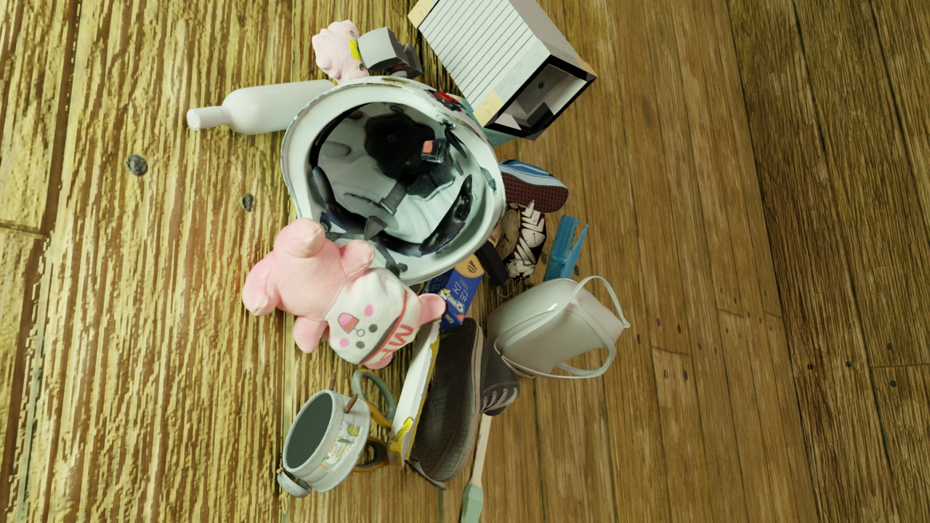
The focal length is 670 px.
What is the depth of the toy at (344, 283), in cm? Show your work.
Edges: (275, 240), (413, 341)
Physical size parallel to the image plane ≈ 19.3 cm
Apparent size = √((413 − 275)² + (341 − 240)²) = 171 px
Depth = focal length × physical size / apparent size = 670 × 19.3 / 171 = 75.6 cm
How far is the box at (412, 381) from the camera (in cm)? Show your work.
Edges: (435, 294), (396, 469)
Physical size parallel to the image plane ≈ 22.1 cm
Apparent size = √((435 − 396)² + (469 − 294)²) = 179 px
Depth = focal length × physical size / apparent size = 670 × 22.1 / 179 = 82.7 cm
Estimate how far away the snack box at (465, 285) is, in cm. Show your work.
Edges: (440, 323), (507, 277)
Physical size parallel to the image plane ≈ 12.1 cm
Apparent size = √((507 − 440)² + (323 − 277)²) = 81 px
Depth = focal length × physical size / apparent size = 670 × 12.1 / 81 = 100.1 cm
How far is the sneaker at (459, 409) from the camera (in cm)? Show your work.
Edges: (494, 349), (409, 461)
Physical size parallel to the image plane ≈ 19.0 cm
Apparent size = √((494 − 409)² + (461 − 349)²) = 141 px
Depth = focal length × physical size / apparent size = 670 × 19.0 / 141 = 90.3 cm
